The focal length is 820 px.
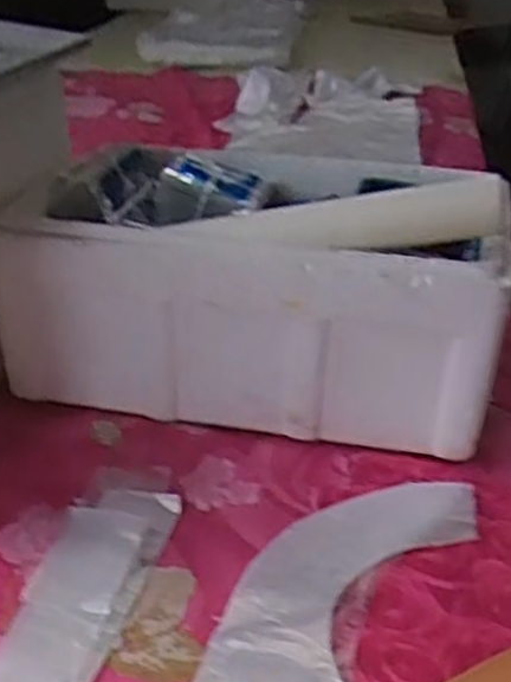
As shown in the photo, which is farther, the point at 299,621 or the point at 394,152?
the point at 394,152

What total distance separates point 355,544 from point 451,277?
0.193 meters

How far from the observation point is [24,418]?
26.38 inches

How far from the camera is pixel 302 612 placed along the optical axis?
49.7 cm

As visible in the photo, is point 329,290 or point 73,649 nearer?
point 73,649

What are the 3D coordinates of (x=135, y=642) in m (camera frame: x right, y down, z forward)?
(-0.074, 0.183, 0.475)

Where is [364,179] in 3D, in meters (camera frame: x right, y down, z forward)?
(0.097, -0.137, 0.781)

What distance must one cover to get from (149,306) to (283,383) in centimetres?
11.5

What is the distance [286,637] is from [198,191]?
0.390 m

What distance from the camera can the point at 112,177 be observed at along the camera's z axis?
0.730 metres

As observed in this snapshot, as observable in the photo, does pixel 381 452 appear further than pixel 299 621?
Yes

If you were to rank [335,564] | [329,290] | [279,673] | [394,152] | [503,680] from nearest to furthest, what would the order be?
[503,680] < [279,673] < [335,564] < [329,290] < [394,152]

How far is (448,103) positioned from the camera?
162.8 centimetres

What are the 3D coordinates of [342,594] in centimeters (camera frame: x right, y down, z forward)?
(5.7, 16.4, 51.3)

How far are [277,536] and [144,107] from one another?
111.6cm

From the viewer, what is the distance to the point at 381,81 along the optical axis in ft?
5.579

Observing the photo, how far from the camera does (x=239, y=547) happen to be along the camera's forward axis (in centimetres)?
55.4

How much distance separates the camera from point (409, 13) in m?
2.712

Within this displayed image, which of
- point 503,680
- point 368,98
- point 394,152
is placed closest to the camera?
point 503,680

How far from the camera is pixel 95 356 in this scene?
25.82 inches

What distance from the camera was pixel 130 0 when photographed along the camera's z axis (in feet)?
7.324

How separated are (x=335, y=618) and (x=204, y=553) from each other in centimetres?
10.5

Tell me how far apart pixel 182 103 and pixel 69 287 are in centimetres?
98.7
